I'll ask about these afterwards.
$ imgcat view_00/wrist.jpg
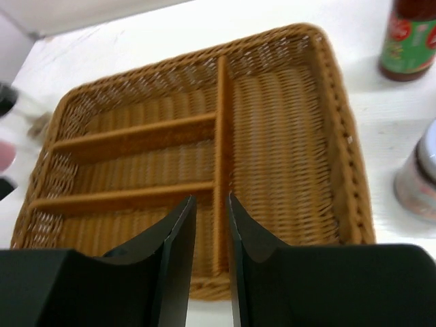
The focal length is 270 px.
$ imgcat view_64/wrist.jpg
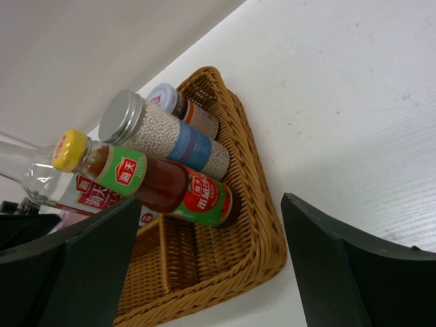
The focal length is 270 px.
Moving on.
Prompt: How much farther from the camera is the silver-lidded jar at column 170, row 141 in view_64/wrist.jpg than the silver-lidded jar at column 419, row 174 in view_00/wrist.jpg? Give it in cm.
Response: 7.7 centimetres

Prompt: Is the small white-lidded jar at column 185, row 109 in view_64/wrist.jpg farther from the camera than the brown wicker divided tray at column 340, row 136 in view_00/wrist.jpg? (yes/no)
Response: Yes

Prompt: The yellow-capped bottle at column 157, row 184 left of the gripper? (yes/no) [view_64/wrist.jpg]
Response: Yes

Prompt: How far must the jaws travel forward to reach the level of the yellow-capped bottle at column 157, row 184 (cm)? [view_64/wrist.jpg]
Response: 5.8 centimetres

